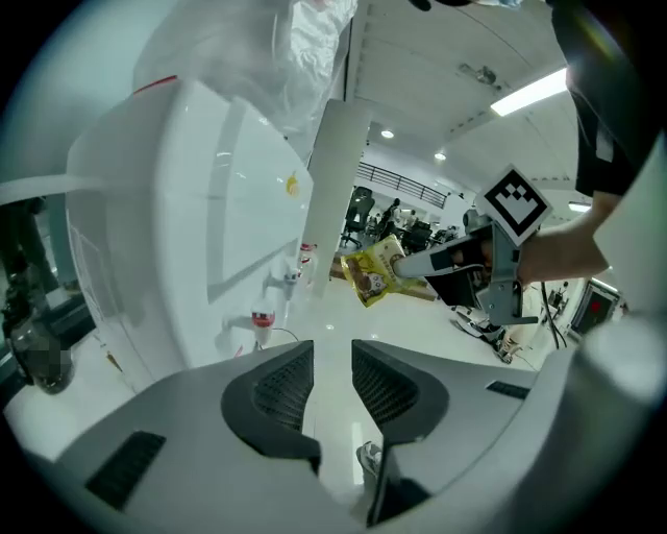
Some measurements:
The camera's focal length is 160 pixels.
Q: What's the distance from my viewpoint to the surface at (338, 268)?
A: 97.3 in
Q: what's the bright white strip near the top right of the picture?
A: a ceiling light
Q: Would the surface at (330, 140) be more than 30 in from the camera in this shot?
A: yes
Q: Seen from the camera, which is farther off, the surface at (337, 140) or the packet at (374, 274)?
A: the surface at (337, 140)
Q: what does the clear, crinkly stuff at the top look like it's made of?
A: clear plastic
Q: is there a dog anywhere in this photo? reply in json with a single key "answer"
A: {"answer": "no"}
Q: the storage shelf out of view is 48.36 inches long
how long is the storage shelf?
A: 48.36 inches
